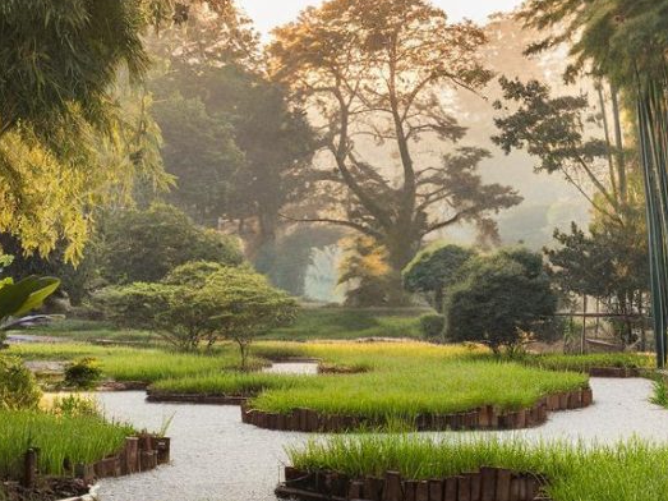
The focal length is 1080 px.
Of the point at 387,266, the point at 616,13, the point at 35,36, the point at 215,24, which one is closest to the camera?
the point at 35,36

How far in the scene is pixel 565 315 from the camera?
16807mm

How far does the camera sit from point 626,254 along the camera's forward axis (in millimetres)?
16797

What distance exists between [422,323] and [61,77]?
15079 millimetres

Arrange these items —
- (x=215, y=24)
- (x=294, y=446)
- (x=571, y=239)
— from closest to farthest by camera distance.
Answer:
(x=294, y=446), (x=571, y=239), (x=215, y=24)

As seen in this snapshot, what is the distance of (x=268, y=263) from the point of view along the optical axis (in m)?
30.3

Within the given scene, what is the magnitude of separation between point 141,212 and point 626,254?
8.41 meters

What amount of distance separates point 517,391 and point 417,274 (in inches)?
486

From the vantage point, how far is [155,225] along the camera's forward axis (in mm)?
19396

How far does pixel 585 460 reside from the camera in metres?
4.58

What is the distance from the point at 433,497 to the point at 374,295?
19.5 meters

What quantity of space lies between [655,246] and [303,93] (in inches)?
629

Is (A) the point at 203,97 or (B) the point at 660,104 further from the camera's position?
(A) the point at 203,97

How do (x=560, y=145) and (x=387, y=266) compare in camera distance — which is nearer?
(x=560, y=145)

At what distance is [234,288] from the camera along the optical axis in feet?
39.5

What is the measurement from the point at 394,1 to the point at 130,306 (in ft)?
41.8

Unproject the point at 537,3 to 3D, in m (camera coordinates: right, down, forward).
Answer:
(2.57, -3.11, 13.68)

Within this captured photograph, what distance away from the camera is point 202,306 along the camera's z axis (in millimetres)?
12257

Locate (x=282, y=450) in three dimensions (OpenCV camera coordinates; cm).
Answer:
(-29, 115, 619)

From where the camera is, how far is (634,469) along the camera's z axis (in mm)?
4254

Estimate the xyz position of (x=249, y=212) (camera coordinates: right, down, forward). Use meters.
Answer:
(-2.16, -0.96, 28.20)

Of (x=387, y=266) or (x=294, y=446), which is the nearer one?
(x=294, y=446)

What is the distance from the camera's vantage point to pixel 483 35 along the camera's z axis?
2341 cm
